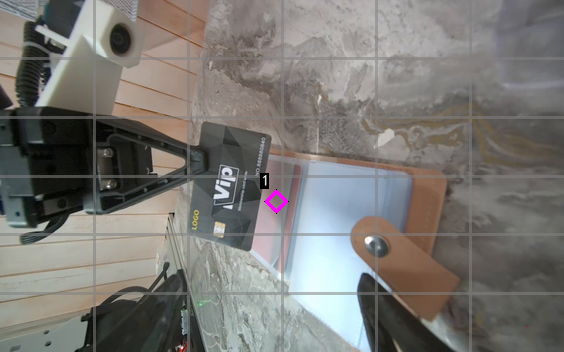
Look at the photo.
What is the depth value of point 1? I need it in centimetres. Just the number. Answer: 17.5
